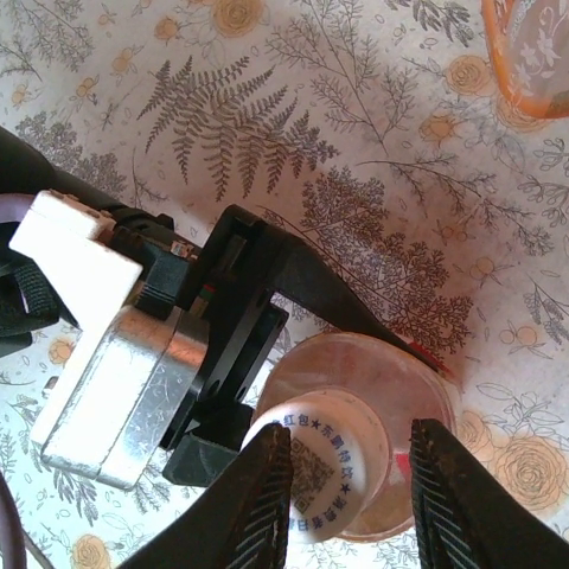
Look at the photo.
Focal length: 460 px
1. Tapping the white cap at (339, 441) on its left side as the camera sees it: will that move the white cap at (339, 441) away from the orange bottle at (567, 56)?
No
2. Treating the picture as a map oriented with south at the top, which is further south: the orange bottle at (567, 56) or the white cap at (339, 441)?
The orange bottle
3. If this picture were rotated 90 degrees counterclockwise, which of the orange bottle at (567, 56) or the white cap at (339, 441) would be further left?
The orange bottle
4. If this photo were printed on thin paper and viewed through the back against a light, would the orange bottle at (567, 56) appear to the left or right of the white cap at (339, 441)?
Left
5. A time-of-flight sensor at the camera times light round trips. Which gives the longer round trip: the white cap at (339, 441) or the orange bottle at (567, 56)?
The orange bottle
